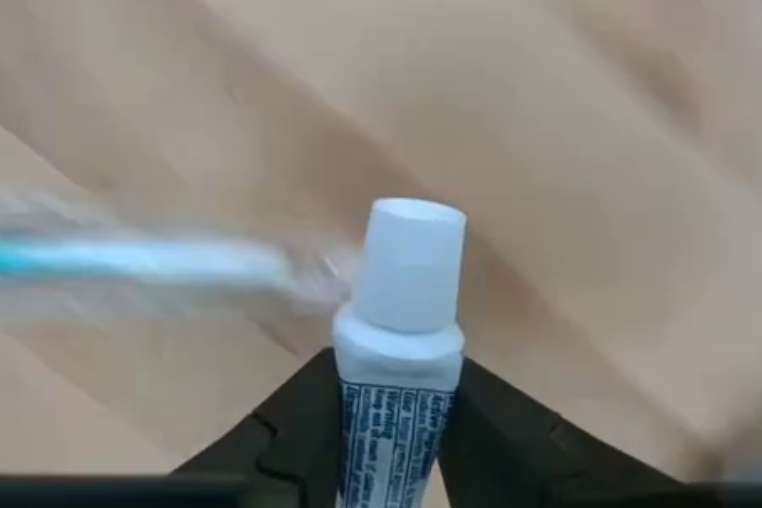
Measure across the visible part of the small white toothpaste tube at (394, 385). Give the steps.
Actual size ≈ 1.9 cm
Endpoints: (340, 385), (456, 386)
Apparent size = sqrt((456 - 340)^2 + (386 - 385)^2) = 116 px
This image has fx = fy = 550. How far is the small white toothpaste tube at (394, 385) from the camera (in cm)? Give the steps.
Depth = focal length * actual size / apparent size = 550 * 1.9 / 116 = 9.0 cm
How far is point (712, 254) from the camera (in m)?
0.113
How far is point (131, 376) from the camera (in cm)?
13.8
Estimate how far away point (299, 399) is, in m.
0.079
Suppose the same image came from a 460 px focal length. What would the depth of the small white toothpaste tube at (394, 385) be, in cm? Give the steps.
Depth = focal length * actual size / apparent size = 460 * 1.9 / 116 = 7.5 cm
